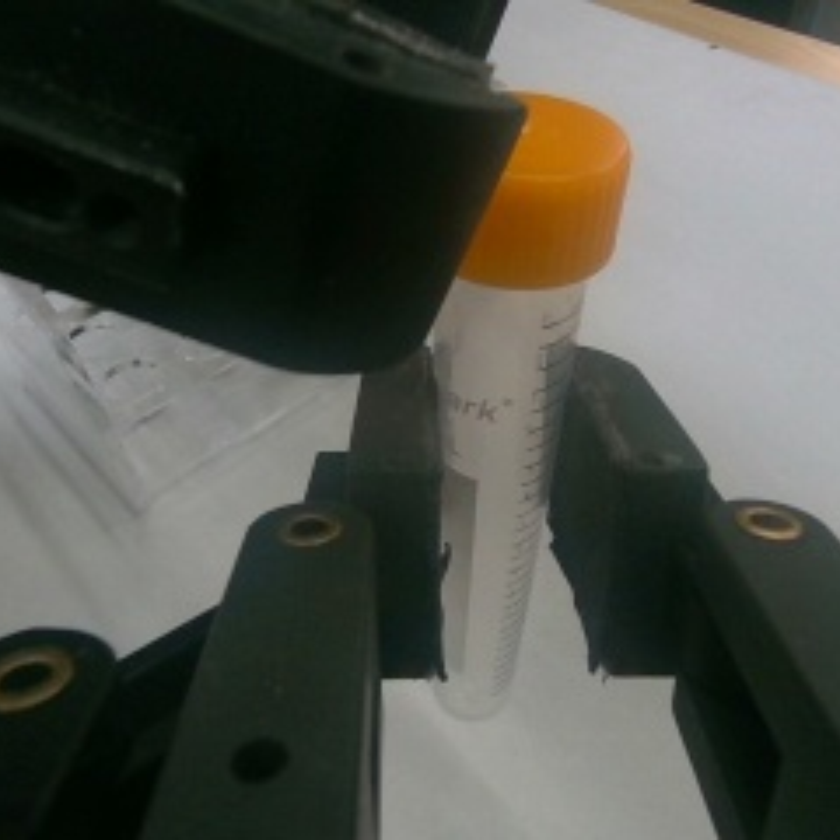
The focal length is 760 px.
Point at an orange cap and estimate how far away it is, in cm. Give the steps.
Position in the image: (547, 232)
Edge pixels: (528, 284), (586, 111)
Size in the image = √((586 − 528)² + (284 − 111)²) = 182 px
Actual size ≈ 1.8 cm
Depth = focal length × actual size ÷ size in the image = 760 × 1.8 ÷ 182 = 7.5 cm
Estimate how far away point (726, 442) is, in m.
0.23
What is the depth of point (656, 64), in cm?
41.5
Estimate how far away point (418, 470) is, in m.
0.08
